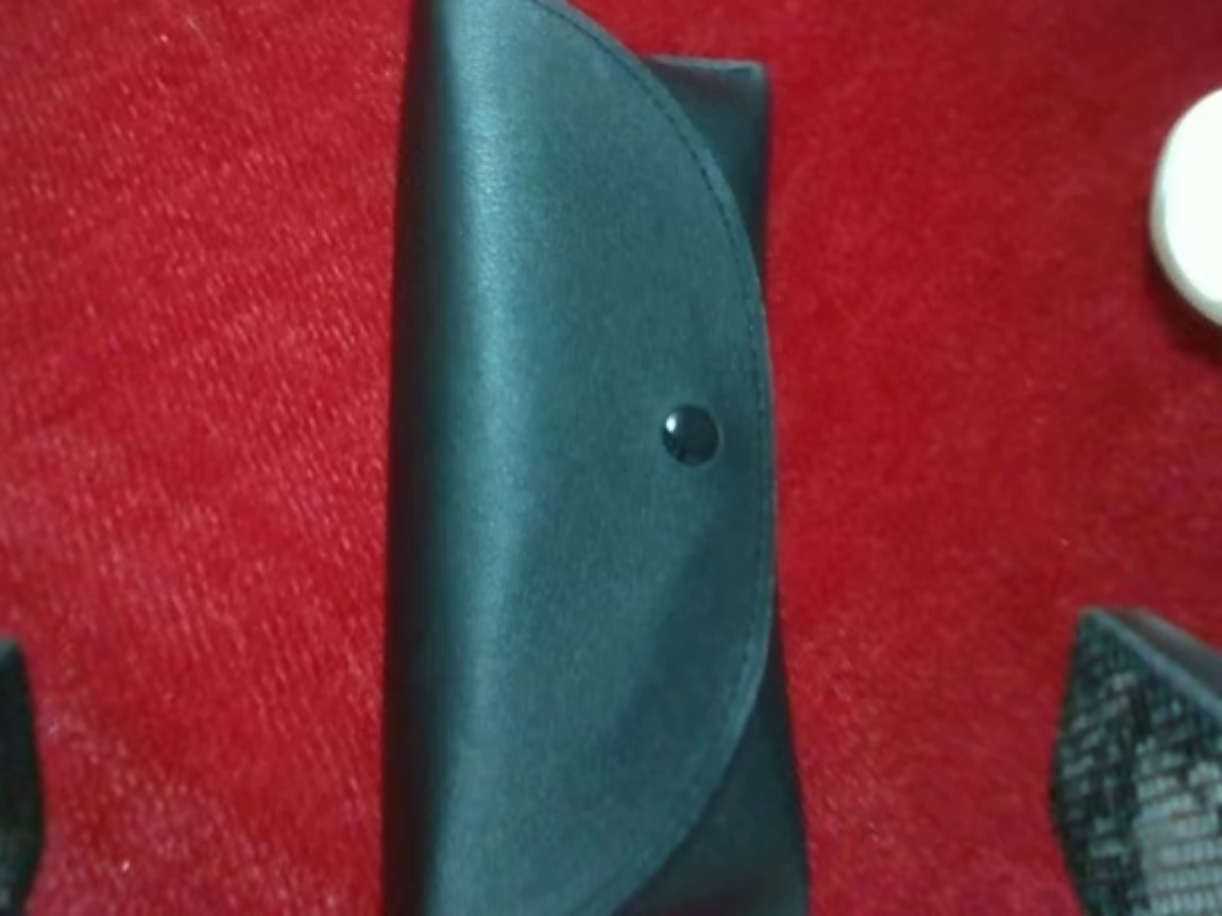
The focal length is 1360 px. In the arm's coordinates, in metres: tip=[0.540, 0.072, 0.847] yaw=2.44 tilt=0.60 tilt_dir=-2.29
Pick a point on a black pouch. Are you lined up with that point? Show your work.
Black pouch: at (590, 756)
Spot straight below the gripper: (511, 707)
Offset right in the image ≈ 0.012 m
Offset up in the image ≈ -0.007 m
Image right, in the arm's axes = (cos(yaw), sin(yaw)) = (cos(2.44), sin(2.44)) = (-0.764, 0.645)
Image up, in the arm's axes = (-sin(yaw), cos(yaw)) = (-0.645, -0.764)
Move = offset right · image right + offset up · image up = 0.012 · (-0.764, 0.645) + (-0.007) · (-0.645, -0.764) = (-0.005, 0.013) m
Goal = tip + move = (0.540, 0.072) + (-0.005, 0.013) = (0.535, 0.085) m
Distance to move = √((-0.005)² + 0.013²) = 0.014 m
Lined up (within 0.02 m)? 0.014 < 0.02, so yes
